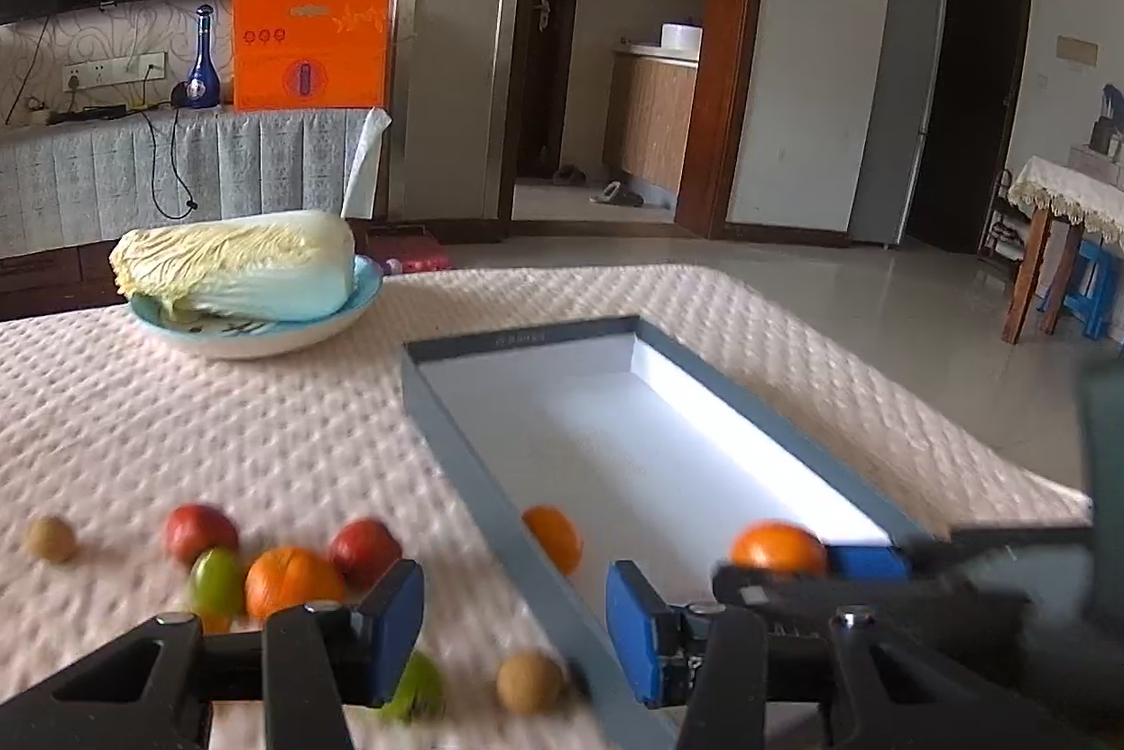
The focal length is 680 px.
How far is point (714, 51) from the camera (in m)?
2.406
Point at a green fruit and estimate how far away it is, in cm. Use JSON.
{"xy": [419, 689], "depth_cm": 21.7}
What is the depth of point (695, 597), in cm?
28.8
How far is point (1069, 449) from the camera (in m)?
1.544
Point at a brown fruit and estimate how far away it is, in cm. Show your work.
Pixel: (529, 681)
Opposite edges: (496, 683), (564, 683)
Apparent size = 564 - 496 = 68 px
Actual size ~ 2.4 cm
Distance from the camera = focal length * actual size / apparent size = 680 * 2.4 / 68 = 24.0 cm
